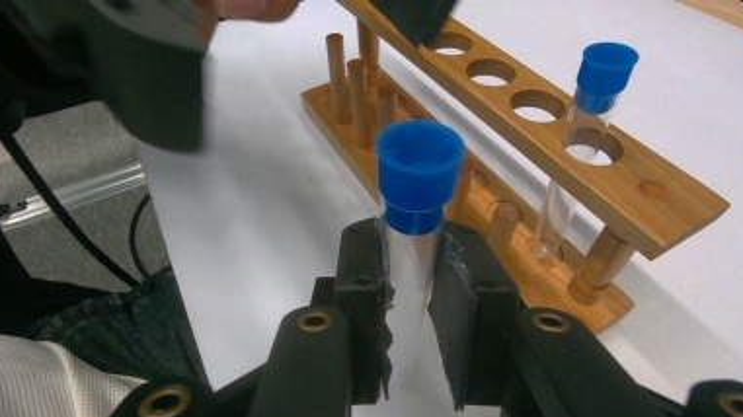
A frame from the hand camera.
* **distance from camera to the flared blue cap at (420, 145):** 67 mm
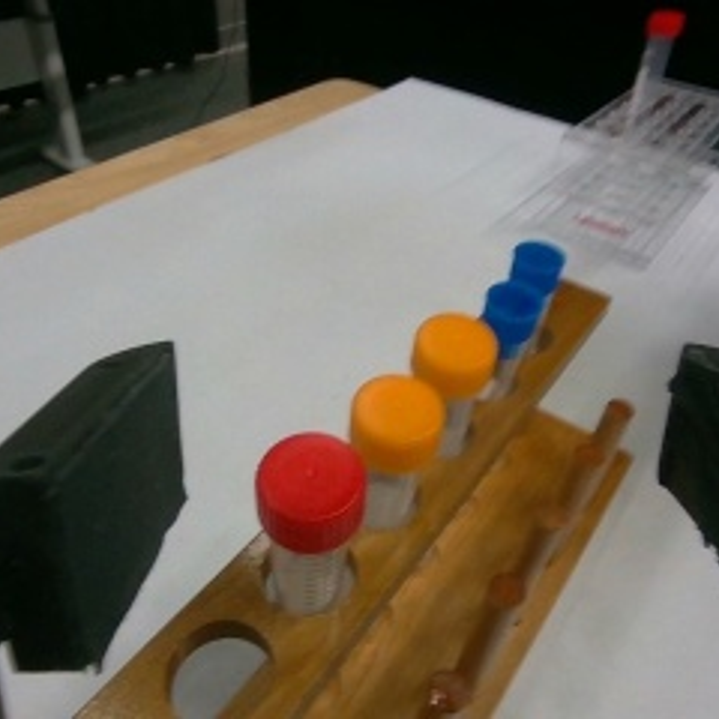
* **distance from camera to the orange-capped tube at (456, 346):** 161 mm
